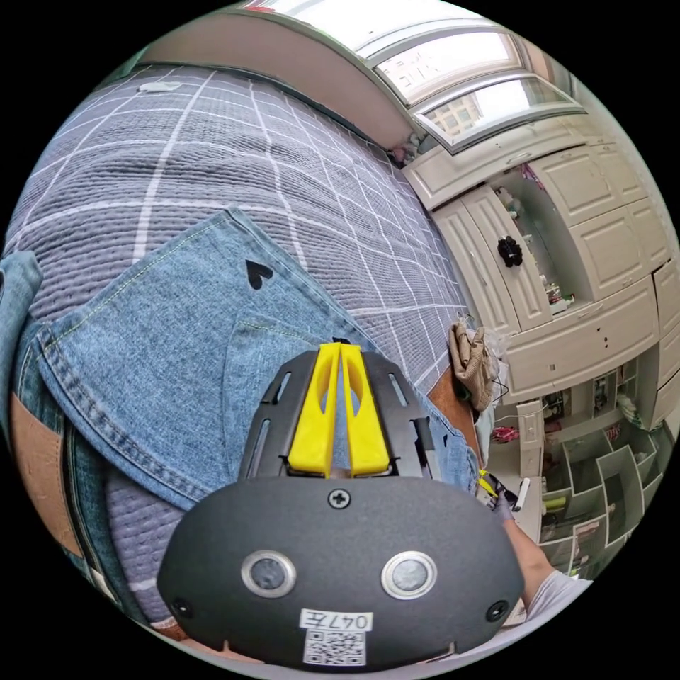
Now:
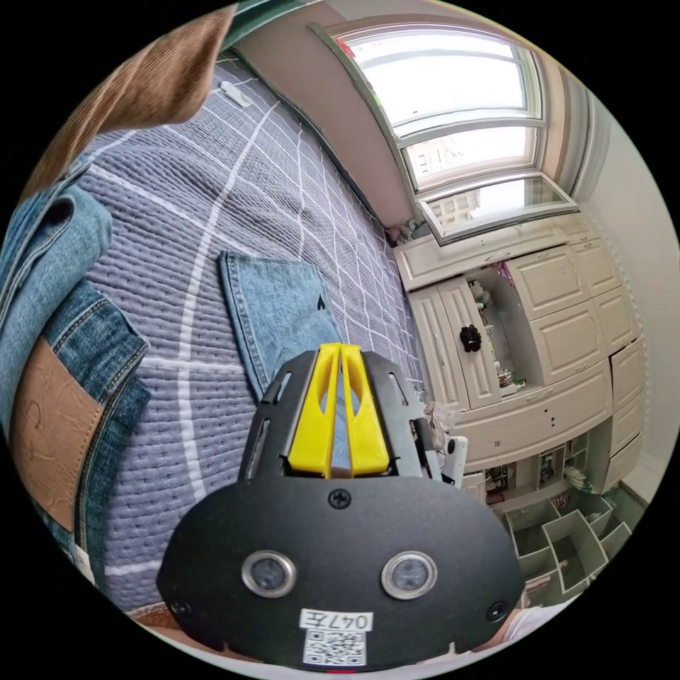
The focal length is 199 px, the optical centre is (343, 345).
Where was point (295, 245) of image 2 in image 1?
[269, 181]
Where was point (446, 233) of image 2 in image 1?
[455, 141]
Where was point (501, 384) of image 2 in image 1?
[551, 301]
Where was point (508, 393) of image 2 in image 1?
[559, 310]
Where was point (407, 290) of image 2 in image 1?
[429, 210]
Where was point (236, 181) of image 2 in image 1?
[175, 146]
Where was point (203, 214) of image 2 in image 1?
[139, 191]
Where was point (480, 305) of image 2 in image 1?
[513, 214]
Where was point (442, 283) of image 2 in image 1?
[465, 195]
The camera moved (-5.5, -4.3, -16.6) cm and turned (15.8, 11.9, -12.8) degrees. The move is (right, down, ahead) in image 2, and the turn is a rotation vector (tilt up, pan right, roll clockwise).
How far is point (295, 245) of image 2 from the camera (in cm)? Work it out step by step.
Match in image 1: (269, 181)
Lens distortion: too large to triangulate
Depth ≈ 78.6 cm
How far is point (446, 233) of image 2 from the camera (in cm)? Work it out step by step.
Match in image 1: (455, 141)
Lens distortion: too large to triangulate
Depth ≈ 288.3 cm
